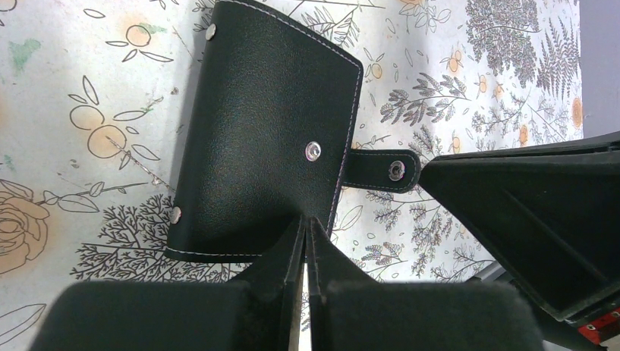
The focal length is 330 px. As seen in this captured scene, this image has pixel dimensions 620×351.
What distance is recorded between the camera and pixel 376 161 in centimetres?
15.3

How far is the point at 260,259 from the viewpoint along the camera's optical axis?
0.094 m

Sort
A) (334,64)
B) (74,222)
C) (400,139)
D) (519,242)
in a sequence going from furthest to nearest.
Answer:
(400,139) > (334,64) > (519,242) > (74,222)

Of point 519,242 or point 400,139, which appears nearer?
point 519,242

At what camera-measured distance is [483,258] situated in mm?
280

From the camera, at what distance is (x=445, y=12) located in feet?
0.800

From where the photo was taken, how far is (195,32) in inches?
5.35

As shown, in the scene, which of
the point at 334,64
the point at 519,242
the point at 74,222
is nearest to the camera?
the point at 74,222

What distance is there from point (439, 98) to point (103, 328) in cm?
25.0

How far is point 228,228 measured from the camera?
0.126 metres

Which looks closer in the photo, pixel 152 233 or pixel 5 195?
pixel 5 195

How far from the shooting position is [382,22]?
204 millimetres

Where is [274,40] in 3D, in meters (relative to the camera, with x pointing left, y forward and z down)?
(0.015, 0.135, -0.055)

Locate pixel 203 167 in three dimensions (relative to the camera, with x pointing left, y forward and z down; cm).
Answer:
(3.9, 12.1, -0.3)

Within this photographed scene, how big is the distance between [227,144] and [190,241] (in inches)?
1.52

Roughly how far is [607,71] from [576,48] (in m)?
0.074

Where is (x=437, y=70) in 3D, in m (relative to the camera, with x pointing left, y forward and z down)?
(-0.093, 0.239, -0.077)

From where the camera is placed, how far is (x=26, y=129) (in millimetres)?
105

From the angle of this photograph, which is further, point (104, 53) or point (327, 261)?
point (104, 53)

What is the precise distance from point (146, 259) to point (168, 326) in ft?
0.355

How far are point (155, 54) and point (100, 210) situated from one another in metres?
0.063

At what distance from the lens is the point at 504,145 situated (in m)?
0.303

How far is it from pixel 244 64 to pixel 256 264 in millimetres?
79
